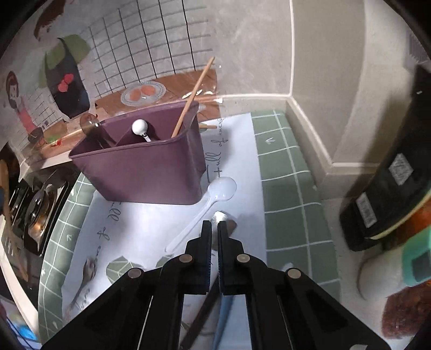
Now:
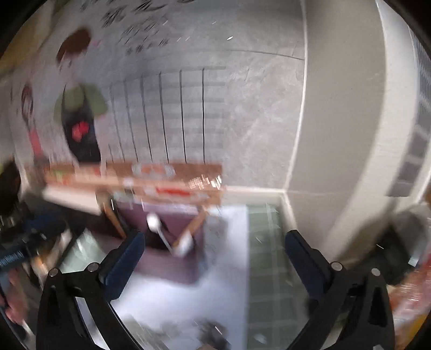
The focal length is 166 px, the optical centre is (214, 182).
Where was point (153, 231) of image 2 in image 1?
[139, 134]
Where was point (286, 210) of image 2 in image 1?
[295, 110]
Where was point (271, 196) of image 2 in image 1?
[276, 101]
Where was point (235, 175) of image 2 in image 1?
[231, 78]
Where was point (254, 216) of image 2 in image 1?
[259, 120]
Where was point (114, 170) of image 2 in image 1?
[103, 108]
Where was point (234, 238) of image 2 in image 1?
[239, 144]
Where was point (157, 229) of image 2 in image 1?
[143, 132]
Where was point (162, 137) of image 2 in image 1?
[147, 56]
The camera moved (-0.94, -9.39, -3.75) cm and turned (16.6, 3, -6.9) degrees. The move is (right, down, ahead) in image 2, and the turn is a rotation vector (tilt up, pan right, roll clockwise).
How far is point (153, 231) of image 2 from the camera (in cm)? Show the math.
Same point in image 1: (139, 134)
Lens distortion: too large to triangulate
Depth by eye ≈ 24.7 cm
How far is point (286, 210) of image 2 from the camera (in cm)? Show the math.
Same point in image 1: (295, 110)
Lens distortion: too large to triangulate
Depth by eye ≈ 32.6 cm
